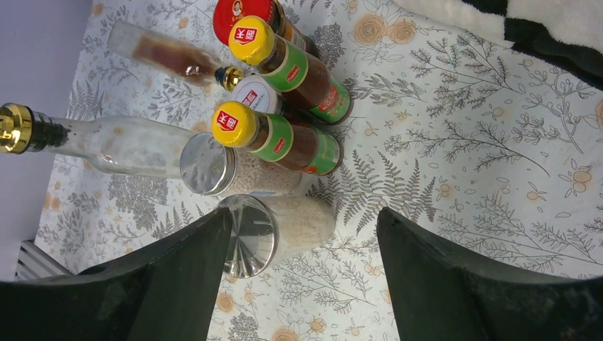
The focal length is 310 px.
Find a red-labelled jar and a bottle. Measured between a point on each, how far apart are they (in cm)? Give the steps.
Red-labelled jar: at (227, 17), depth: about 29.6 cm
Bottle: at (296, 74), depth: about 26.2 cm
Gap in the image plane: about 9.5 cm
Depth gap = 29.6 - 26.2 = 3.4 cm
Distance = sqrt(gap in the image plane^2 + depth gap^2) = sqrt(9.5^2 + 3.4^2) = 10.1 cm
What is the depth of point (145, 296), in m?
0.07
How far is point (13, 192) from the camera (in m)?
0.64
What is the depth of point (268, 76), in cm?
25.0
